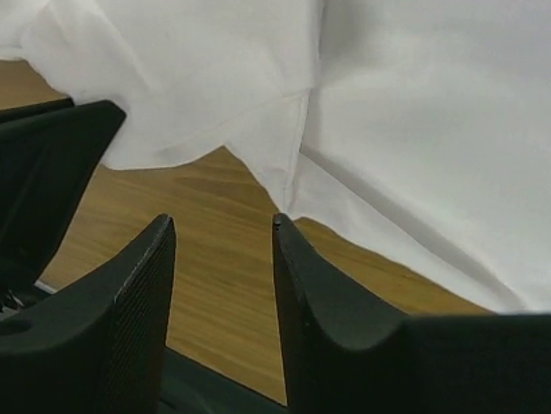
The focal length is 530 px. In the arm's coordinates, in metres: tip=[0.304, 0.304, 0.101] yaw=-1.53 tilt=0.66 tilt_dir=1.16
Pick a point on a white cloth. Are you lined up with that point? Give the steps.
White cloth: pixel (485, 146)
Where the gripper would land if lowered straight down: (351, 104)
Gap right in the picture ≈ 0.050 m
Gap up in the picture ≈ -0.001 m
Picture right, in the arm's axes = (cos(yaw), sin(yaw)) = (cos(-1.53), sin(-1.53)) = (0.041, -0.999)
Picture up, in the arm's axes = (-sin(yaw), cos(yaw)) = (0.999, 0.041)
Move = gap right × picture right + gap up × picture up = 0.050 × (0.041, -0.999) + (-0.001) × (0.999, 0.041) = (0.001, -0.050) m
Goal = tip + move = (0.304, 0.304) + (0.001, -0.050) = (0.305, 0.254) m
Length of the move = √(0.001² + (-0.050)²) = 0.050 m
Lined up (within 0.02 m)? 0.050 ≥ 0.02, so no
